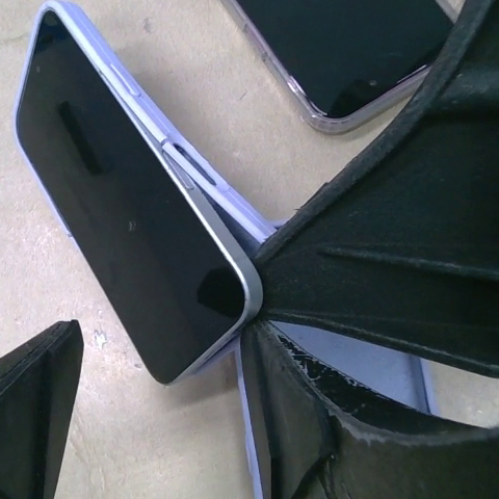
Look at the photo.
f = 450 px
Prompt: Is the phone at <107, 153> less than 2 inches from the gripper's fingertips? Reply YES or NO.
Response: NO

